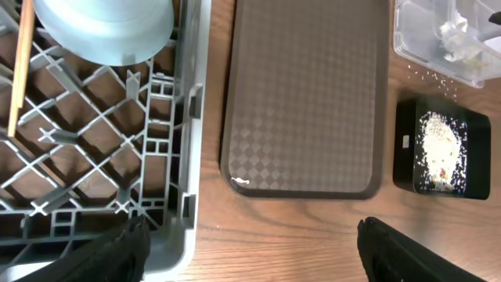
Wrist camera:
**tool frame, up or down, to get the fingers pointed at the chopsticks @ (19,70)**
For pointing at the chopsticks @ (19,70), the required vertical shift in the gripper's own frame is up.

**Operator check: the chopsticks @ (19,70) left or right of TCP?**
To bring the tool in line with the chopsticks @ (19,70), nudge it left.

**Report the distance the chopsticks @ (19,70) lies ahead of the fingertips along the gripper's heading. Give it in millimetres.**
To be level with the chopsticks @ (19,70), the gripper must still advance 160mm.

